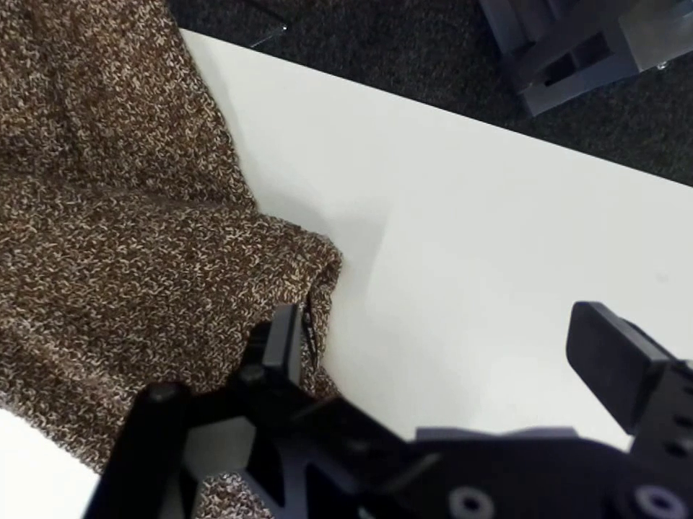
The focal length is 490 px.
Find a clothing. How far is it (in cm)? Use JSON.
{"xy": [89, 265], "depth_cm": 34.4}
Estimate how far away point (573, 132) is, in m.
1.025
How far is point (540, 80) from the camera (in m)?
0.898
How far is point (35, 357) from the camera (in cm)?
35.0
